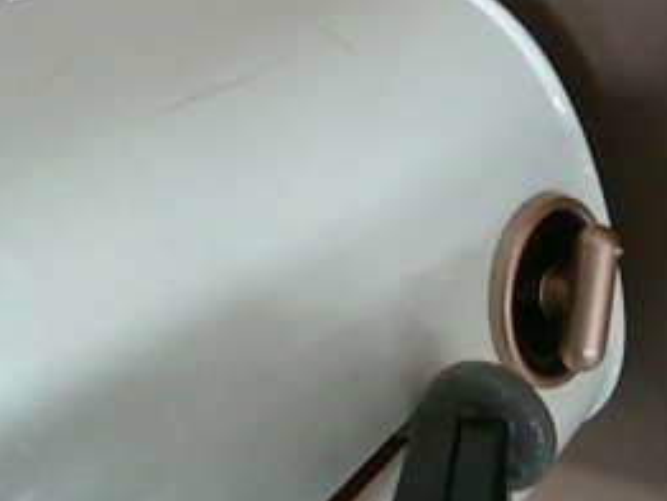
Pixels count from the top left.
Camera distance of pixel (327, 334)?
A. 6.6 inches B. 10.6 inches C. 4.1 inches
A. 6.6 inches
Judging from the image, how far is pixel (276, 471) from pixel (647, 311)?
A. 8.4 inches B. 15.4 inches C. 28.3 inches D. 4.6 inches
D. 4.6 inches
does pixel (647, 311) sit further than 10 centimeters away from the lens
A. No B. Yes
B. Yes
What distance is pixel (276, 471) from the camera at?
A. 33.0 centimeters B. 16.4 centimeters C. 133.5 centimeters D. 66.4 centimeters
B. 16.4 centimeters
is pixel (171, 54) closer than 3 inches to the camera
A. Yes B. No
B. No
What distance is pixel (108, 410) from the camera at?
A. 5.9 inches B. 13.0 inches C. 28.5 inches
A. 5.9 inches
